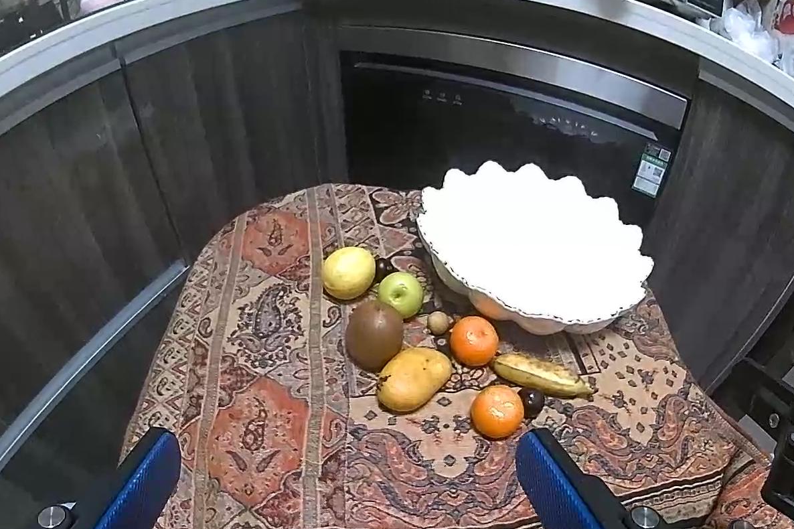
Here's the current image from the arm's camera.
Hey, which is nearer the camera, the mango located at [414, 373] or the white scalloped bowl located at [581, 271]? the mango
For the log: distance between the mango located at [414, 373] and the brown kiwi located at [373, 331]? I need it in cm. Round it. roughly 5 centimetres
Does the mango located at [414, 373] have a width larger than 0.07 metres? nope
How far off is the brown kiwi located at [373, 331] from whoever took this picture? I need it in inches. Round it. roughly 14 inches
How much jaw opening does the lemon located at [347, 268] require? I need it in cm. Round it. roughly 5 centimetres
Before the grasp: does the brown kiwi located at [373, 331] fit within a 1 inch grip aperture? nope
